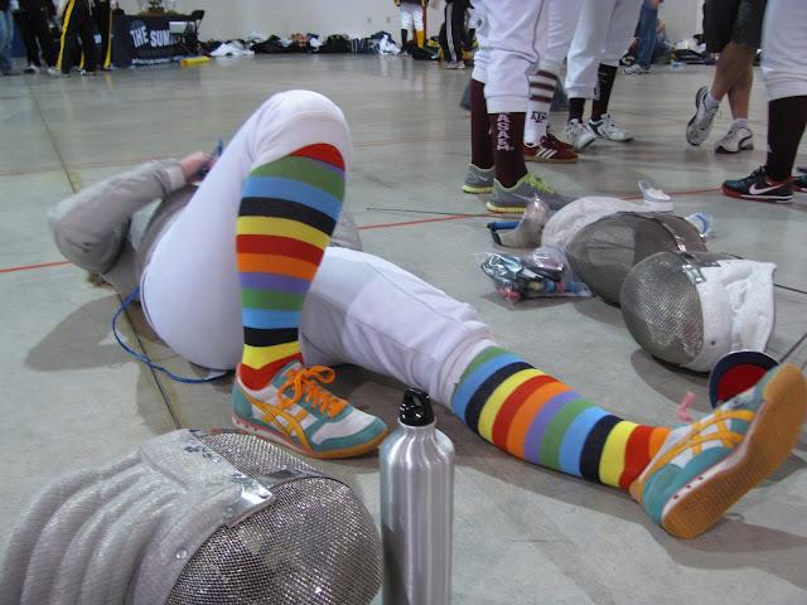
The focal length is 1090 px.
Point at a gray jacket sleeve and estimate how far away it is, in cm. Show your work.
Pixel: (109, 213)
Endpoints: (59, 251), (177, 160)
Span in the image = sqrt((177 - 59)**2 + (251 - 160)**2) = 149 px
Actual span ~ 28.2 cm
Depth = focal length * actual span / span in the image = 1090 * 28.2 / 149 = 206.3 cm
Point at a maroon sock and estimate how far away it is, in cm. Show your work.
Pixel: (479, 127)
Endpoints: (474, 80), (483, 167)
Span in the image = sqrt((483 - 474)**2 + (167 - 80)**2) = 87 px
Actual span ~ 28.0 cm
Depth = focal length * actual span / span in the image = 1090 * 28.0 / 87 = 350.8 cm
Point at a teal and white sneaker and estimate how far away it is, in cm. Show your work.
Pixel: (305, 415)
Endpoints: (232, 392), (383, 437)
Span in the image = sqrt((383 - 232)**2 + (437 - 392)**2) = 158 px
Actual span ~ 26.0 cm
Depth = focal length * actual span / span in the image = 1090 * 26.0 / 158 = 179.4 cm
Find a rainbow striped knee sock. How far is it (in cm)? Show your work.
Pixel: (284, 252)
Endpoints: (254, 386), (307, 146)
Span in the image = sqrt((307 - 254)**2 + (386 - 146)**2) = 246 px
Actual span ~ 39.5 cm
Depth = focal length * actual span / span in the image = 1090 * 39.5 / 246 = 175.0 cm
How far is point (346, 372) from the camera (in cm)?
209.3
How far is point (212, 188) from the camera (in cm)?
185.2
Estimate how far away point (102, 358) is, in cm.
219.2
